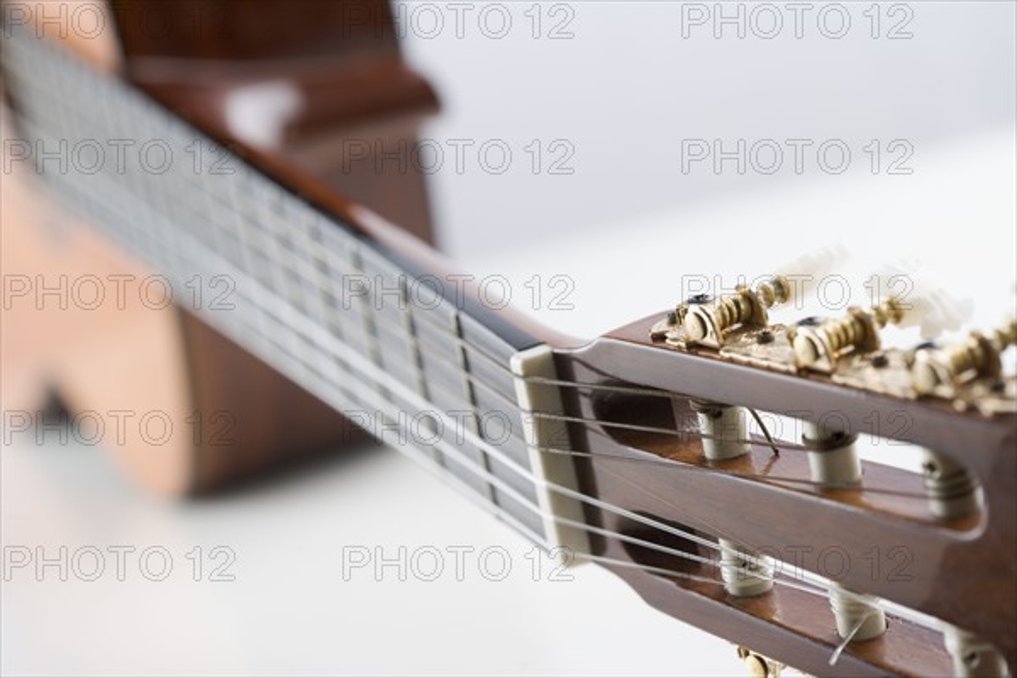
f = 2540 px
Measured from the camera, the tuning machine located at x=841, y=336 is 52 cm away.
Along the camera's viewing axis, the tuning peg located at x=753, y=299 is 56 cm out.
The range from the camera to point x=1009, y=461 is 49 cm.
